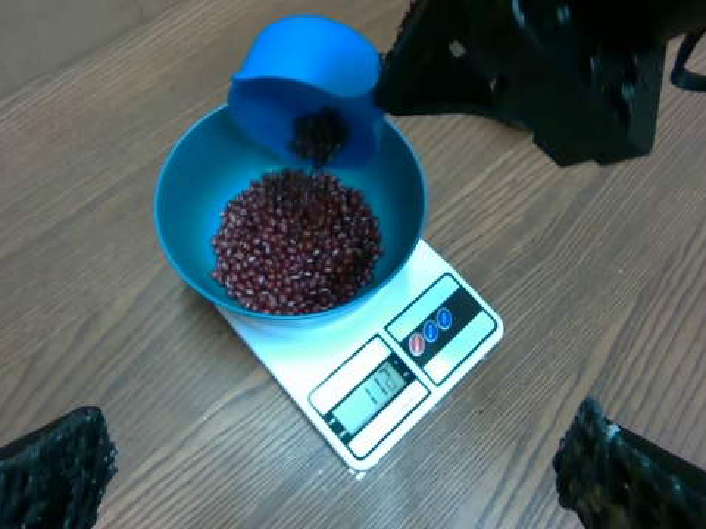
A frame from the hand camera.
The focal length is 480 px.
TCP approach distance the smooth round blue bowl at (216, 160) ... 26.9 centimeters.
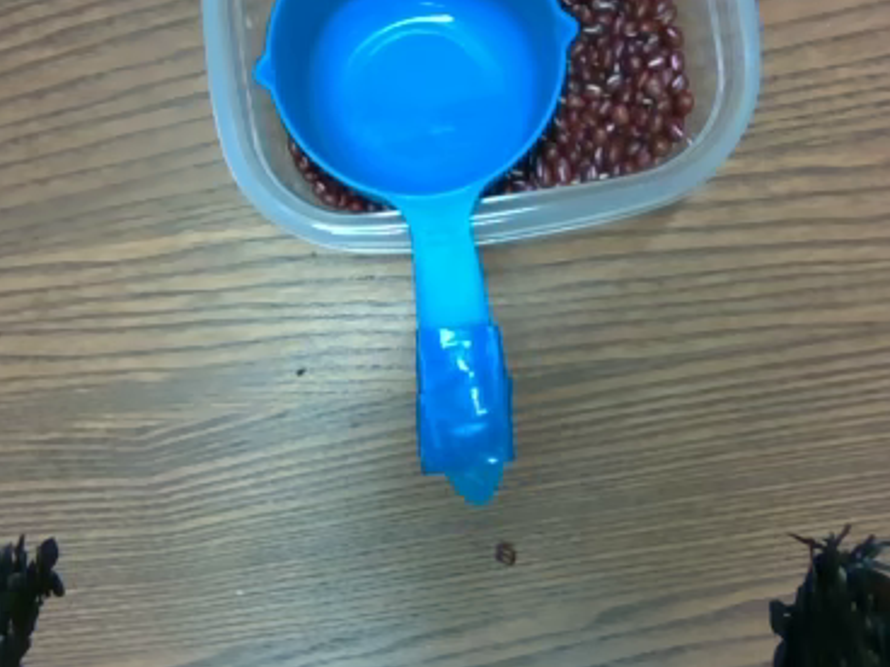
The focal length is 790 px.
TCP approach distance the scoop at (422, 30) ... 21.0 centimeters.
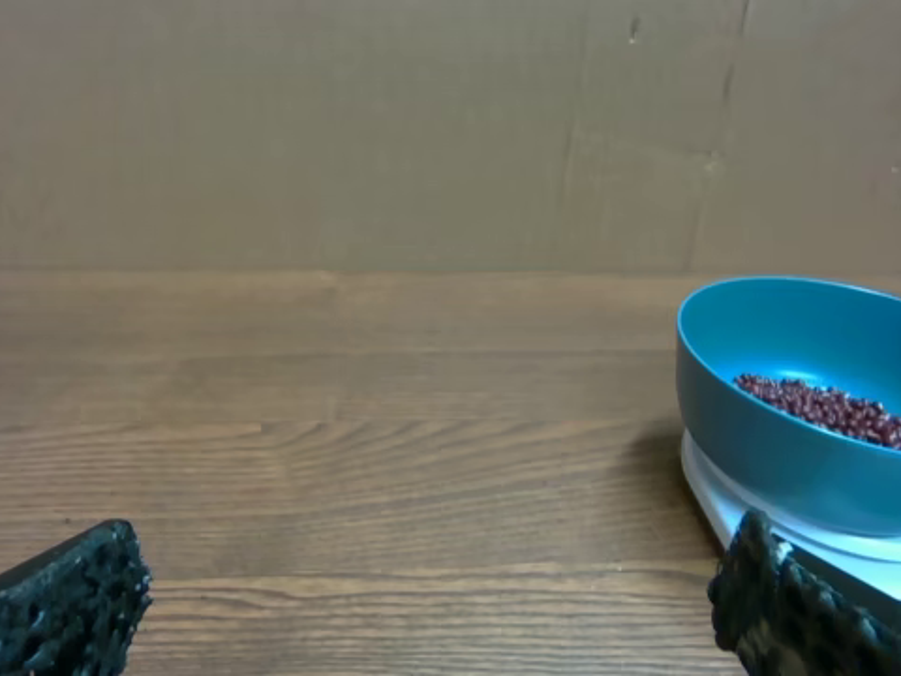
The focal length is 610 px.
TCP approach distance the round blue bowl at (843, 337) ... 27.2 centimeters.
